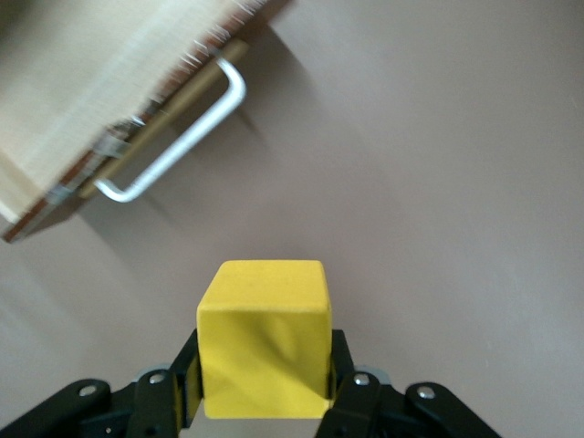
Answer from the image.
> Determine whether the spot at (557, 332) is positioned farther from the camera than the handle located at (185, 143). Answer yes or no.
Yes.
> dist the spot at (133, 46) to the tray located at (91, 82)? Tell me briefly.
Straight line: 5.5 cm.
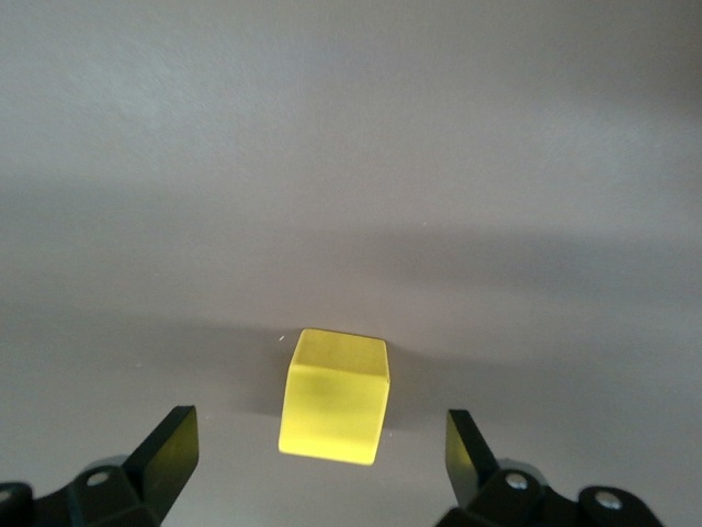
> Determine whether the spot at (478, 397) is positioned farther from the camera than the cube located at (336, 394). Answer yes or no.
Yes.
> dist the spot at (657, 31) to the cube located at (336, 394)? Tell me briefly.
Straight line: 23.9 cm.
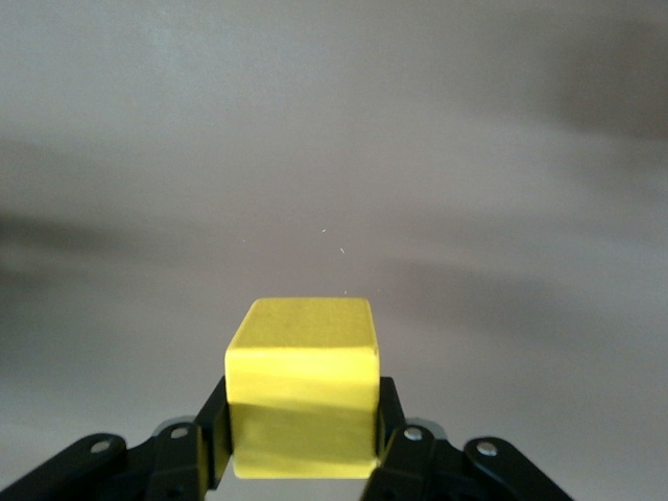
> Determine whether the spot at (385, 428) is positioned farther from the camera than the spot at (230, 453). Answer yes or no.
No.
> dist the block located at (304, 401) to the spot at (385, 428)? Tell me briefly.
Straight line: 2.7 cm.
